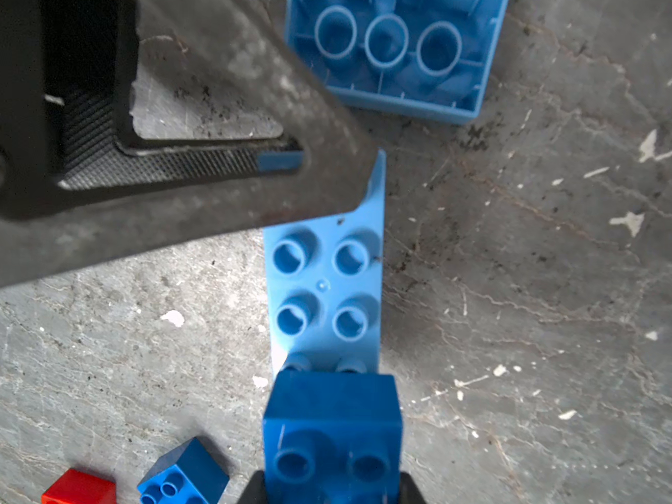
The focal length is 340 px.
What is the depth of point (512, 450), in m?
0.17
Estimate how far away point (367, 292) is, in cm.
9.4
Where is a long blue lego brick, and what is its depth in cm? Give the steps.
Location: (332, 421)
Endpoints: (265, 483), (398, 483)
Size in the image = 398 - 265 = 133 px
Actual size ≈ 3.1 cm
Distance = focal length × actual size / size in the image = 340 × 3.1 / 133 = 7.9 cm
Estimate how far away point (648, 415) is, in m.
0.15
